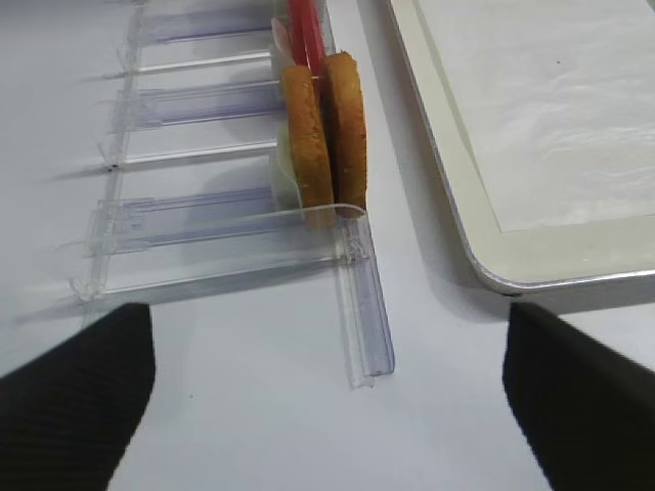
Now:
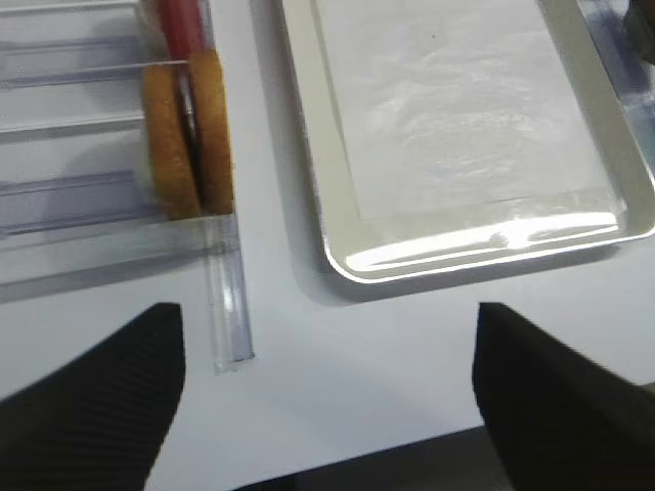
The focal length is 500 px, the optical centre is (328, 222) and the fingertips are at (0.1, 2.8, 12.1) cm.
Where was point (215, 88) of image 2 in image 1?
[351, 73]
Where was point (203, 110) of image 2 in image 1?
[338, 92]
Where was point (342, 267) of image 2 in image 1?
[489, 272]
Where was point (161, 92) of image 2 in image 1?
[300, 77]
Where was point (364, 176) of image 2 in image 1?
[501, 188]
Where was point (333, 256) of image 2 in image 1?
[475, 261]
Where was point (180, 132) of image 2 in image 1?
[318, 111]
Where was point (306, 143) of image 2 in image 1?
[435, 152]
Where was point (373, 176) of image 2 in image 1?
[510, 188]
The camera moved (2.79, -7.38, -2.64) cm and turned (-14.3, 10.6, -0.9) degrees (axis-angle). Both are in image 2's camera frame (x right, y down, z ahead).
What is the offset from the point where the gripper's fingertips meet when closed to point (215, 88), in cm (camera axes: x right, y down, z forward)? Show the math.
Match in image 1: (351, 73)
Lens distortion: small
Without the rotation = (351, 73) rotated by (14.3, -10.6, 0.9) degrees = (258, -80)
Disparity in y = -80 − 88 = -168 px
Pixels from centre = -80 − 222 = -302 px
Depth = (focal length × move down − pixels from centre × move ahead) / disparity = (500 × (-7.38) − (-302) × (-2.64)) / (-168) = (-3690 − 797.28) / (-168) = -4487.28 / (-168) = 26.7 cm
Right of the camera = (x − centre x) × depth / focal length = (215 − 328) × 26.7 / 500 = -6.0 cm
Down from the camera = (y − centre y) × depth / focal length = (88 − 222) × 26.7 / 500 = -7.2 cm
Offset = (right, down, depth) − fingertips = (-6.0, -7.2, 26.7) − (0.1, 2.8, 12.1) = (-6.1, -10.0, 14.6) cm
If I closed now, would that point be between the fingertips? no
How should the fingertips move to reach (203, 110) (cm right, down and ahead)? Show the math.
Match in image 1: (338, 92)
Lens distortion: small
Without the rotation = (338, 92) rotated by (14.3, -10.6, 0.9) degrees = (244, -58)
Disparity in y = -58 − 110 = -168 px
Pixels from centre = -58 − 222 = -280 px
Depth = (focal length × move down − pixels from centre × move ahead) / disparity = (500 × (-7.38) − (-280) × (-2.64)) / (-168) = (-3690 − 739.2) / (-168) = -4429.2 / (-168) = 26.4 cm
Right of the camera = (x − centre x) × depth / focal length = (203 − 328) × 26.4 / 500 = -6.6 cm
Down from the camera = (y − centre y) × depth / focal length = (110 − 222) × 26.4 / 500 = -5.9 cm
Offset = (right, down, depth) − fingertips = (-6.6, -5.9, 26.4) − (0.1, 2.8, 12.1) = (-6.7, -8.7, 14.3) cm
If I closed now, would that point be between the fingertips? no
